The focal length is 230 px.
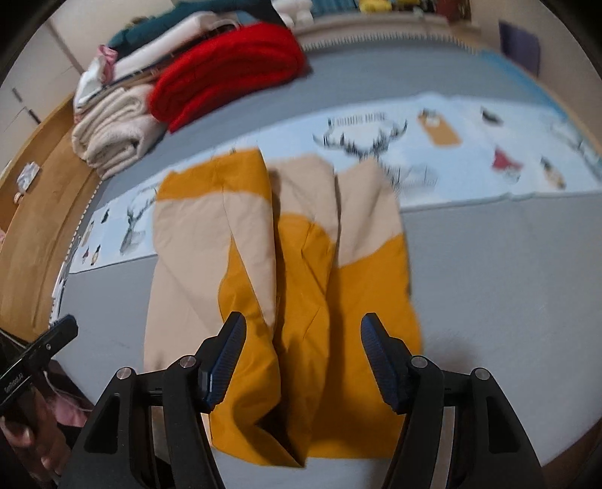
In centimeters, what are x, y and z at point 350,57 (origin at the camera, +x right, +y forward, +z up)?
(17.9, 62.8, 74.3)

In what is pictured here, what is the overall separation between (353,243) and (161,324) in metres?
0.317

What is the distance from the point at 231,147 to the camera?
1.639ft

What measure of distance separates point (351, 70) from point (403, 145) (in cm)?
44.4

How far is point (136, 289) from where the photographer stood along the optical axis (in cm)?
38.5

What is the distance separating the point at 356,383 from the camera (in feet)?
0.606

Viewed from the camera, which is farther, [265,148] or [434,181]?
[265,148]

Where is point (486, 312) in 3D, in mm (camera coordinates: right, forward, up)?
(206, 194, -65)

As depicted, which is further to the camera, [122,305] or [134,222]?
[134,222]

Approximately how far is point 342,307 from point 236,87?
759 millimetres

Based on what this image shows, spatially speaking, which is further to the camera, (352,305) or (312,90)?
(312,90)

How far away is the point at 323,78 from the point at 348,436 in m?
0.815

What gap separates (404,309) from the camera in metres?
0.211

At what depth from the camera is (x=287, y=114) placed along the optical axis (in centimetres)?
49.7

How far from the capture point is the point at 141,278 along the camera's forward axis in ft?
1.287

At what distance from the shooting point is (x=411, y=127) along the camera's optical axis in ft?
1.168

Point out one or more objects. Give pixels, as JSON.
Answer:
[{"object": "garment", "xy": [297, 301]}]

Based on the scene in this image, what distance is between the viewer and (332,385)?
18.9 centimetres
